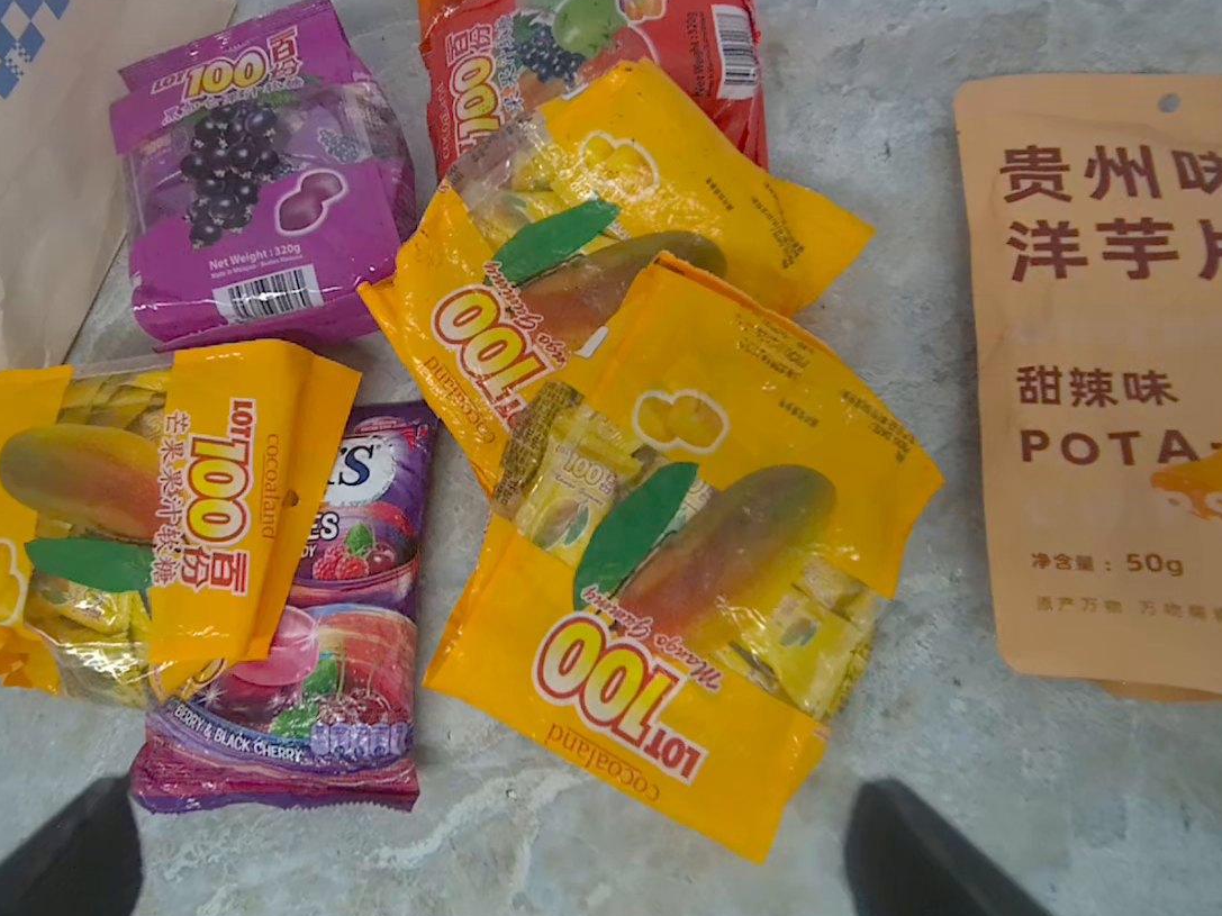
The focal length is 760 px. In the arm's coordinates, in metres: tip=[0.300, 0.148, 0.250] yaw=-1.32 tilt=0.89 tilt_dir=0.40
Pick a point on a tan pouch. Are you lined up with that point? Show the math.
Tan pouch: at (1202, 392)
Where the gripper would land if lowered straight down: (605, 777)
Gap right in the image ~ 0.228 m
Gap up in the image ~ 0.123 m
Image right, in the arm's axes = (cos(yaw), sin(yaw)) = (cos(-1.32), sin(-1.32)) = (0.248, -0.969)
Image up, in the arm's axes = (-sin(yaw), cos(yaw)) = (0.969, 0.248)
Move = gap right * image right + gap up * image up = 0.228 * (0.248, -0.969) + 0.123 * (0.969, 0.248) = (0.176, -0.190) m
New position = tip + move = (0.300, 0.148) + (0.176, -0.190) = (0.476, -0.042) m
Distance to move = sqrt(0.176**2 + (-0.190)**2) = 0.259 m
Lined up (within 0.02 m)? 0.259 >= 0.02, so no
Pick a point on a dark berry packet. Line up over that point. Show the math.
Dark berry packet: at (314, 628)
Where the gripper would land if lowered straight down: (605, 777)
Gap right in the image ~ -0.121 m
Gap up in the image ~ 0.051 m
Image right, in the arm's axes = (cos(yaw), sin(yaw)) = (cos(-1.32), sin(-1.32)) = (0.248, -0.969)
Image up, in the arm's axes = (-sin(yaw), cos(yaw)) = (0.969, 0.248)
Move = gap right * image right + gap up * image up = -0.121 * (0.248, -0.969) + 0.051 * (0.969, 0.248) = (0.019, 0.130) m
New position = tip + move = (0.300, 0.148) + (0.019, 0.130) = (0.319, 0.278) m
Distance to move = sqrt(0.019**2 + 0.130**2) = 0.131 m
Lined up before moving (within 0.02 m)? 0.131 >= 0.02, so no
